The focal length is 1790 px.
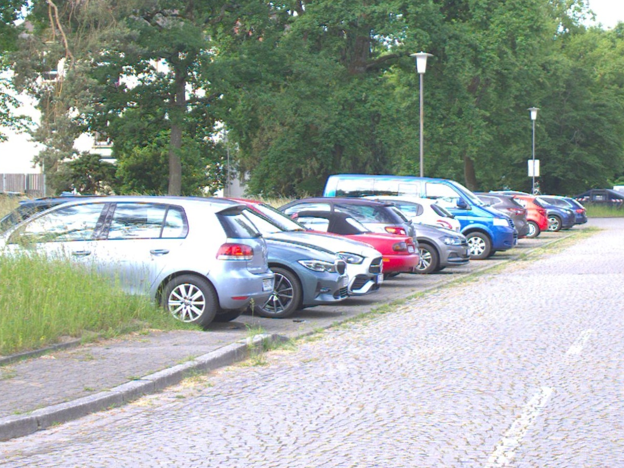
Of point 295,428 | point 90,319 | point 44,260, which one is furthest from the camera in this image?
point 44,260

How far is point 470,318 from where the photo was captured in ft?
72.7

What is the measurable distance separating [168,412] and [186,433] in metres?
1.21

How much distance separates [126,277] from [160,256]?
0.45 metres

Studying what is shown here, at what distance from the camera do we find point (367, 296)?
24.8 metres

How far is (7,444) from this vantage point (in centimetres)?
1132

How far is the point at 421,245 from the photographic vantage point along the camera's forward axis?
97.1ft

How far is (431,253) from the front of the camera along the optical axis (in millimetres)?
32552

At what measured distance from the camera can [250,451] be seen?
1098 centimetres

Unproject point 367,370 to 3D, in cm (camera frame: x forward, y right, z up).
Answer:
(1585, 49, -120)

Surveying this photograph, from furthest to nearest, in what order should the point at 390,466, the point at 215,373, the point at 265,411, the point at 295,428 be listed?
the point at 215,373 → the point at 265,411 → the point at 295,428 → the point at 390,466

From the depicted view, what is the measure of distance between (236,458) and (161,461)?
0.44m

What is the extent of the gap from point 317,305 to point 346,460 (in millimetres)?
11754

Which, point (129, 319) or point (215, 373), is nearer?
point (215, 373)

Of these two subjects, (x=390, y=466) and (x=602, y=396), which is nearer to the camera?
(x=390, y=466)

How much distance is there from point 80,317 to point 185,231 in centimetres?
326

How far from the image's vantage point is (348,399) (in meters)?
13.7

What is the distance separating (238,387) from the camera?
14824 mm

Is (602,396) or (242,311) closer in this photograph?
(602,396)

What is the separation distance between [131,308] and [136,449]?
6.89 m

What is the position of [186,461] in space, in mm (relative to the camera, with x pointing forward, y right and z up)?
(10558, -741, -1332)

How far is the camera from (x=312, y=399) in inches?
541

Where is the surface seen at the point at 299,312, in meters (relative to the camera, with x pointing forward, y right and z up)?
(22.15, -0.15, -0.96)
